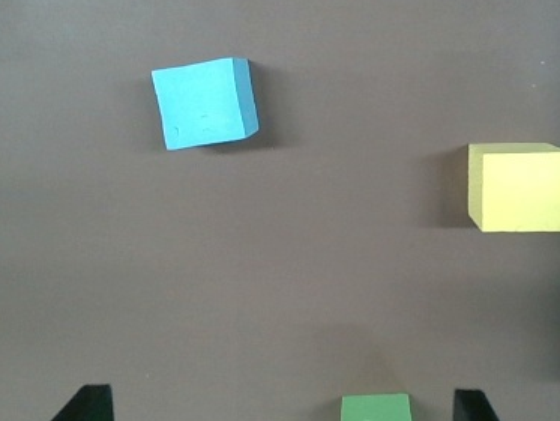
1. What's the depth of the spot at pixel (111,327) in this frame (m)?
0.546
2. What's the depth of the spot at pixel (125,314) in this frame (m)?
0.542
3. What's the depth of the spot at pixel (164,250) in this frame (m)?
0.522
